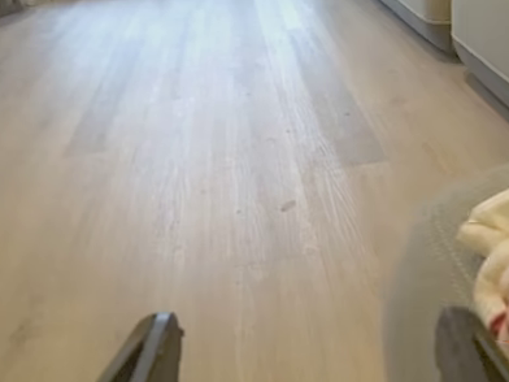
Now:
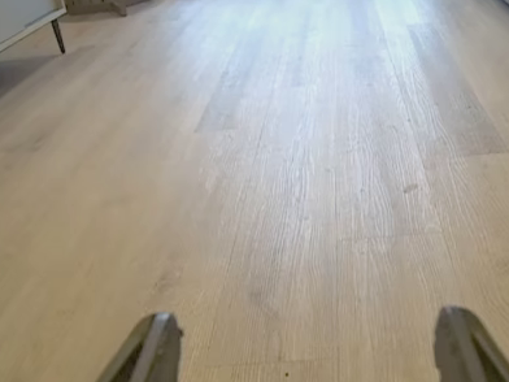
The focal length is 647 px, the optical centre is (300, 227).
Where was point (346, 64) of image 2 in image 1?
[226, 73]
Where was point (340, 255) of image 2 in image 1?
[216, 286]
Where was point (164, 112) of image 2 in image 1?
[31, 136]
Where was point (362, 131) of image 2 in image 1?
[241, 146]
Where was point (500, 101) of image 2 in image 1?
[379, 106]
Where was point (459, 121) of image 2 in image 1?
[338, 129]
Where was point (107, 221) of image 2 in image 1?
out of view
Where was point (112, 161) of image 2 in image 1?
out of view
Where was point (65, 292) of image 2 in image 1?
out of view
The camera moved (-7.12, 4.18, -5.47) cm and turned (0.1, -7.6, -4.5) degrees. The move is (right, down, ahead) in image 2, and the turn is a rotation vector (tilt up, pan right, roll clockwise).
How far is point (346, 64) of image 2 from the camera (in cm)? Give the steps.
Match in image 1: (226, 73)
Lens distortion: small
With the camera's turn undone = (226, 73) rotated by (-0.1, 7.6, 4.5) degrees = (324, 73)
Shift in x = 324 − 346 = -22 px
Pixels from centre = 324 − 300 = 24 px
Depth = (focal length × move right − pixels from centre × move ahead) ÷ shift = (647 × (-7.12) − 24 × (-5.47)) ÷ (-22) = (-4606.64 − (-131.28)) ÷ (-22) = -4475.36 ÷ (-22) = 203.4 cm
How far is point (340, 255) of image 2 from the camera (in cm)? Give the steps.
Match in image 1: (216, 286)
Lens distortion: small
With the camera's turn undone = (216, 286) rotated by (-0.1, 7.6, 4.5) degrees = (298, 283)
Shift in x = 298 − 340 = -42 px
Pixels from centre = 298 − 300 = -2 px
Depth = (focal length × move right − pixels from centre × move ahead) ÷ shift = (647 × (-7.12) − (-2) × (-5.47)) ÷ (-42) = (-4606.64 − 10.94) ÷ (-42) = -4617.58 ÷ (-42) = 109.9 cm
